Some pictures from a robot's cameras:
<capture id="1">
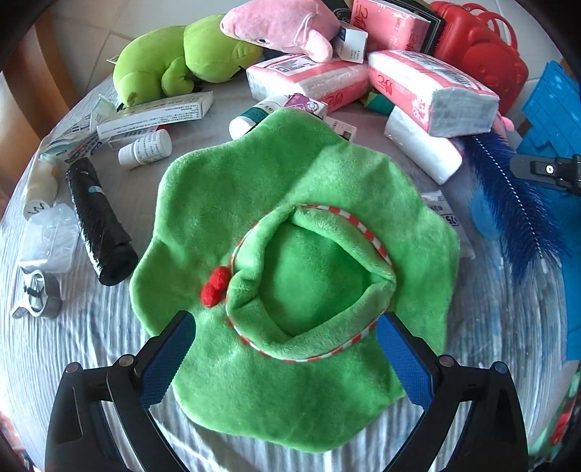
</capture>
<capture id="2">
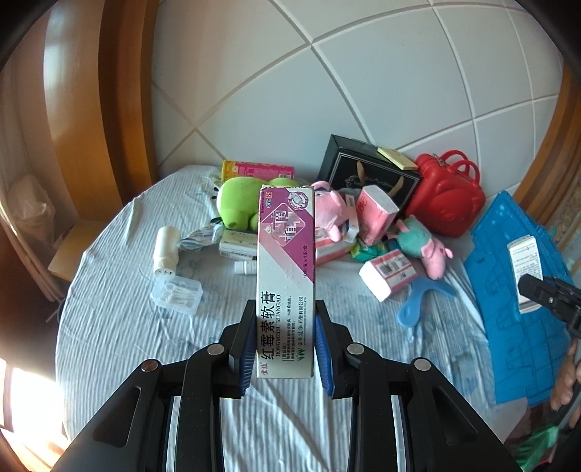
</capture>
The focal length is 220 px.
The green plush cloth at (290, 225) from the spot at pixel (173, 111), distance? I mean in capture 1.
roughly 0.16 m
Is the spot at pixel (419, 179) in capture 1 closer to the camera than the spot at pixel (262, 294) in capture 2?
no
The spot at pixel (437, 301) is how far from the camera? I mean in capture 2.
roughly 0.49 m
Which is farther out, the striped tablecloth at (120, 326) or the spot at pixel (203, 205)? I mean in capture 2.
the spot at pixel (203, 205)
